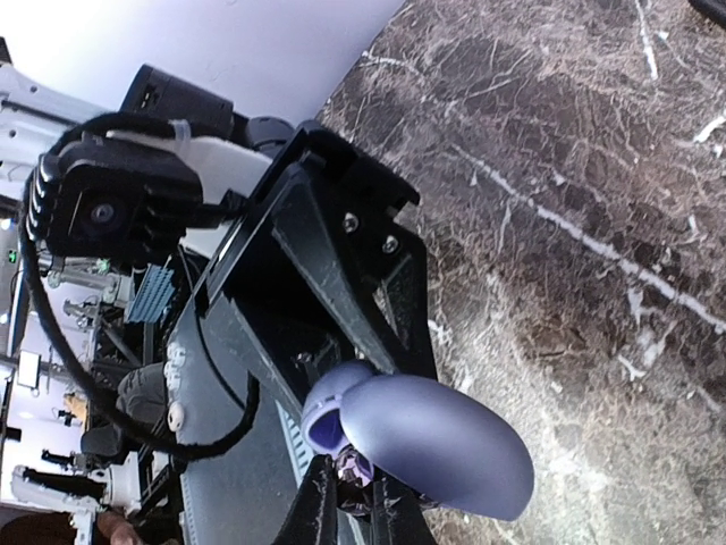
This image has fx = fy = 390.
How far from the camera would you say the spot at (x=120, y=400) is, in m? About 2.02 metres from the camera.
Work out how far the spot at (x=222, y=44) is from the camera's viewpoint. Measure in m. Depth: 0.45 metres.
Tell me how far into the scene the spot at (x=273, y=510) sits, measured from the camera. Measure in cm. It's 36 centimetres away.
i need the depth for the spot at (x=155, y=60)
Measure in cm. 44 centimetres from the camera.
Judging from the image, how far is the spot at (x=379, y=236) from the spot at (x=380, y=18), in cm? approx 46 centimetres
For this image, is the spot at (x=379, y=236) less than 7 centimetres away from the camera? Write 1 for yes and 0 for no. 0
